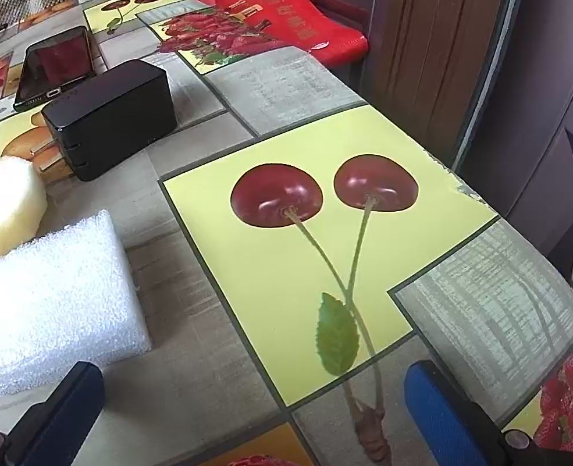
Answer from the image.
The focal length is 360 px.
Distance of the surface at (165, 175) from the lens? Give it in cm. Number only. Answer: 16.9
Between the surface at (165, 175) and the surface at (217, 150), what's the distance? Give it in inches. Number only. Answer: 1.2
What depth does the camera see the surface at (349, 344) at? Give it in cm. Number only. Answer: 11.7
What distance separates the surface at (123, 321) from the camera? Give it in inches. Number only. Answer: 3.9
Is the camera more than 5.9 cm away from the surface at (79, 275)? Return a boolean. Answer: true
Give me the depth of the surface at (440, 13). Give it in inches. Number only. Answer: 9.6
